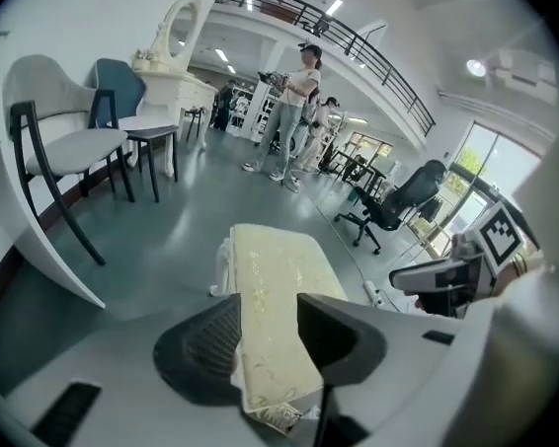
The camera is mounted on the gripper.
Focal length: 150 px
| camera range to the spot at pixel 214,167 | 4.8 ft |
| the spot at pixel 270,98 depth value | 9.6 ft |
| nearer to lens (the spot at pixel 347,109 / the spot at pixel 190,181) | The spot at pixel 190,181 |
